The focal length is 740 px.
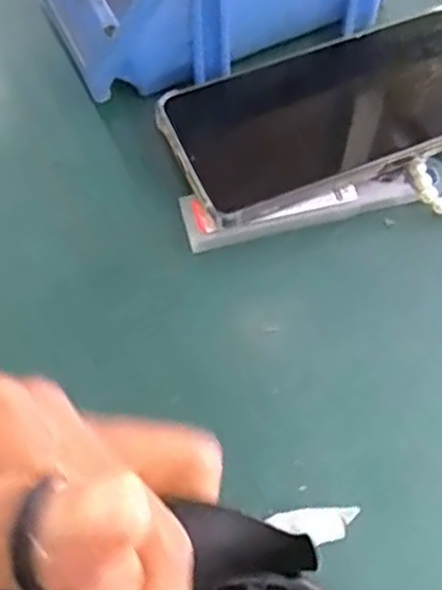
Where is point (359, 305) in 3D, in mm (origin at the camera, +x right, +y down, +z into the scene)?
(61, 5, 321)

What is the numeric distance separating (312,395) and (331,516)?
4.9cm

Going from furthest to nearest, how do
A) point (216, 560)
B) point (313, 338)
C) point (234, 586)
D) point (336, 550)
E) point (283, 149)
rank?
point (283, 149)
point (313, 338)
point (336, 550)
point (234, 586)
point (216, 560)

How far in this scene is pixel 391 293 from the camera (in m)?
0.323

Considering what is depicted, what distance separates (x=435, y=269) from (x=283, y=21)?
15.0 cm

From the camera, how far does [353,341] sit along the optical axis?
31.4cm

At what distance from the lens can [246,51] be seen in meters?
0.378

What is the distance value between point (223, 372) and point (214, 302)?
0.033m

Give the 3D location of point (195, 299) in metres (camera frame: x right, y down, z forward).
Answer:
(-0.011, 0.002, 0.331)

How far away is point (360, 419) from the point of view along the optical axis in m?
0.300

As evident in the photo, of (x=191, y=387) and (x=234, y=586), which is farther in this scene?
(x=191, y=387)

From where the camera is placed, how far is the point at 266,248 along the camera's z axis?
33.3 centimetres

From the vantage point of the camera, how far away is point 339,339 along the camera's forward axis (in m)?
0.314

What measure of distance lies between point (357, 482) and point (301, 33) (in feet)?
0.771

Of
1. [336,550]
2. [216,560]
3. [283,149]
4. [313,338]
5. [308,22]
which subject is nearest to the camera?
[216,560]

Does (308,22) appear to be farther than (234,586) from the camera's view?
Yes

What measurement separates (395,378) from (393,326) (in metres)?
0.024

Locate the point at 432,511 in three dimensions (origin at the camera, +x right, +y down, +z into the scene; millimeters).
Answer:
(83, 84, 285)

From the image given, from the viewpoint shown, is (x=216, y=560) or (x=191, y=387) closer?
(x=216, y=560)

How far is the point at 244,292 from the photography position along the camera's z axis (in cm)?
32.7

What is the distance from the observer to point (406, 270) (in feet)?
1.077

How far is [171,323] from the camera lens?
12.99 inches
